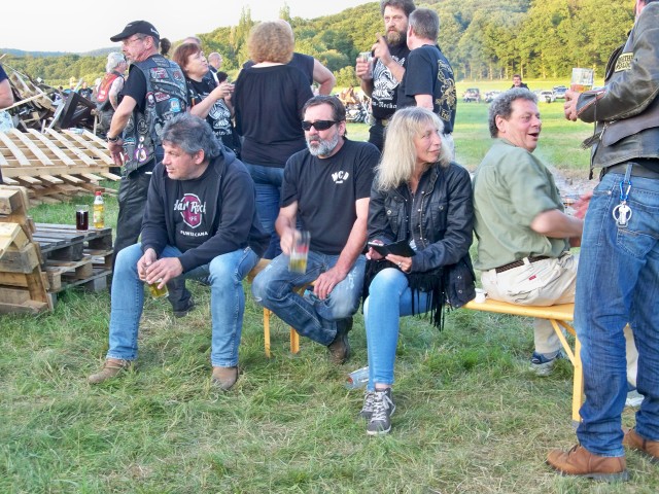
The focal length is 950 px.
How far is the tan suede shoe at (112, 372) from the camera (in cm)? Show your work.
Edge pixels: (88, 383), (130, 361)
Physical span across the line of sight ~ 22.8 cm
Apparent span = sqrt((130 - 88)**2 + (383 - 361)**2) = 47 px
Distance = focal length * physical span / apparent span = 950 * 22.8 / 47 = 460.9 cm
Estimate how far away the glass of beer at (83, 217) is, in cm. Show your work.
Edge pixels: (82, 205), (82, 230)
Physical span across the line of sight ~ 16.4 cm
Apparent span = 230 - 205 = 25 px
Distance = focal length * physical span / apparent span = 950 * 16.4 / 25 = 623.2 cm
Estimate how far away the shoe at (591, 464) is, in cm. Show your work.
Edge pixels: (547, 455), (626, 467)
Physical span across the line of sight ~ 29.1 cm
Apparent span = sqrt((626 - 547)**2 + (467 - 455)**2) = 80 px
Distance = focal length * physical span / apparent span = 950 * 29.1 / 80 = 345.6 cm
